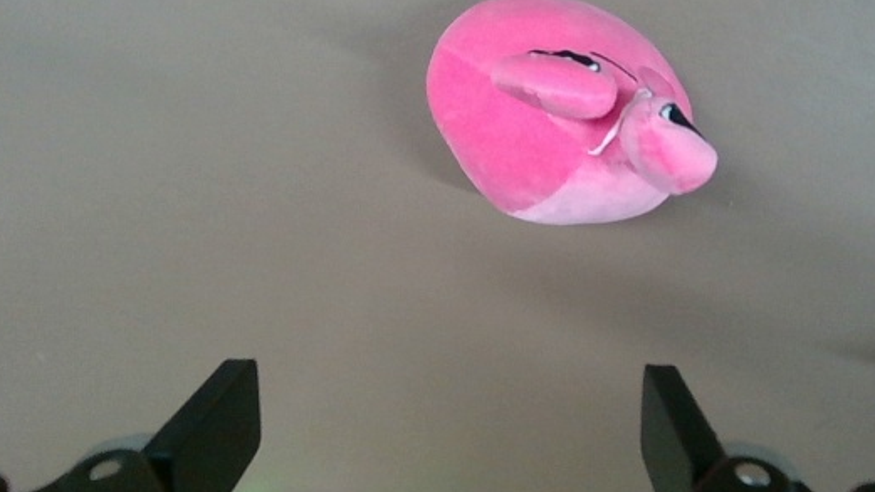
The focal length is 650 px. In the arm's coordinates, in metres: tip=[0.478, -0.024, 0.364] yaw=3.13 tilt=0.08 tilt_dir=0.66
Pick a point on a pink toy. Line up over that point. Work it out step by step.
Pink toy: at (560, 109)
Where the gripper would land: (500, 202)
Offset right in the picture ≈ 0.034 m
Offset up in the picture ≈ 0.063 m
Picture right, in the arm's axes = (cos(yaw), sin(yaw)) = (cos(3.13), sin(3.13)) = (-1.000, 0.012)
Picture up, in the arm's axes = (-sin(yaw), cos(yaw)) = (-0.012, -1.000)
Move = offset right · picture right + offset up · picture up = 0.034 · (-1.000, 0.012) + 0.063 · (-0.012, -1.000) = (-0.035, -0.063) m
New position = tip + move = (0.478, -0.024) + (-0.035, -0.063) = (0.443, -0.087) m
Distance to move = √((-0.035)² + (-0.063)²) = 0.072 m
Lined up already (within 0.02 m)? 0.072 ≥ 0.02, so no
